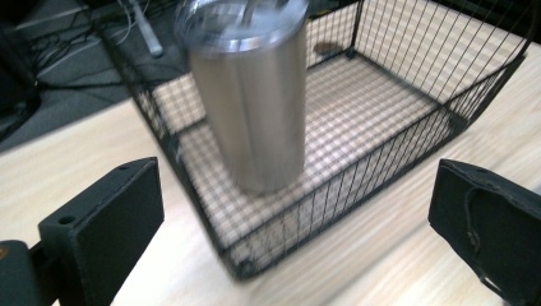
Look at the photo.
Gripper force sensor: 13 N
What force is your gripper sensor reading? My gripper force sensor reads 13 N.
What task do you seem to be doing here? I seem to be placing a metal cup in a wire basket or taking it out.
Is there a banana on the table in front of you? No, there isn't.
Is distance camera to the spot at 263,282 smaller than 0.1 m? no
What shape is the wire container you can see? Rectangular with an open top
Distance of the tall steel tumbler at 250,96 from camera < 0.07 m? no
